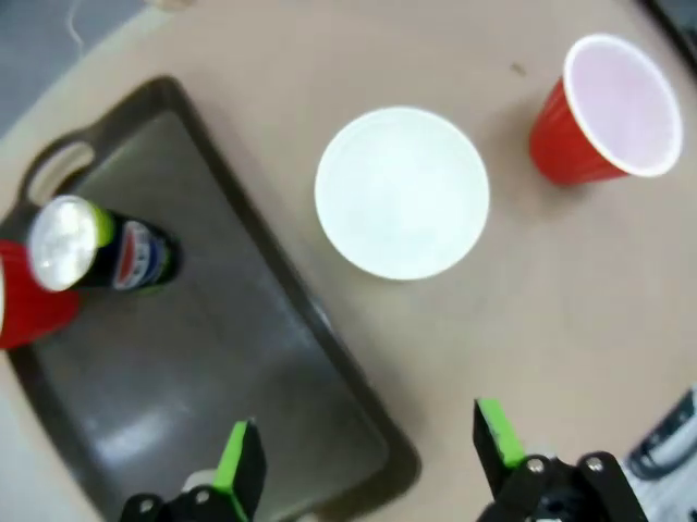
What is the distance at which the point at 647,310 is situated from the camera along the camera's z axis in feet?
0.94

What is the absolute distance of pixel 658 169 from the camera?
0.605 ft

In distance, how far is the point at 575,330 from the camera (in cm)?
28.6

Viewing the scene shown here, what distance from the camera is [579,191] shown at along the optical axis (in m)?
0.29

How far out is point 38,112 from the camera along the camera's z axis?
12.04 inches

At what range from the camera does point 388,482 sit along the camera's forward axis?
270 mm

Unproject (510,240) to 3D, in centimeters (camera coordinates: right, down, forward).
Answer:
(12.7, -2.0, 29.1)

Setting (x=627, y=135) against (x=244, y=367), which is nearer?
(x=627, y=135)

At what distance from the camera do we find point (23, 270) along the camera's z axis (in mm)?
214

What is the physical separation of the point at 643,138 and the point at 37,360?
0.52 metres

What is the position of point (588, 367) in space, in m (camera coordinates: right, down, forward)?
(0.204, 0.085, 0.284)

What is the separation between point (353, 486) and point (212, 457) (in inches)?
4.56

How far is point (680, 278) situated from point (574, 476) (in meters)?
0.33

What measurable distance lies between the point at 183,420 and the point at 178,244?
14.2cm

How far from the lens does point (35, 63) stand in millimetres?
310

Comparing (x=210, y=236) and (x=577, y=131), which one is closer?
(x=577, y=131)

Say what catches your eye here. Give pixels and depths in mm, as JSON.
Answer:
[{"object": "can", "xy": [110, 253], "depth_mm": 192}]
